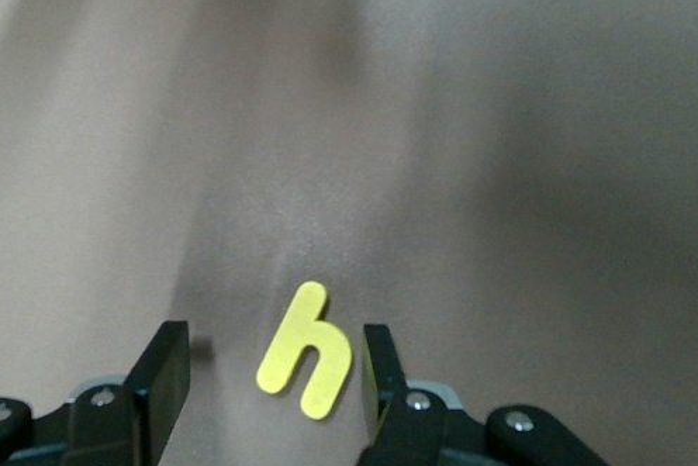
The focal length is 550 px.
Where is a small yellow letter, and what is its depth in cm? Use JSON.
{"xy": [301, 331], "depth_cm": 16.0}
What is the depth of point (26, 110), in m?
0.198
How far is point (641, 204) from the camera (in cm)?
16.4
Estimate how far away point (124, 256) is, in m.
0.177
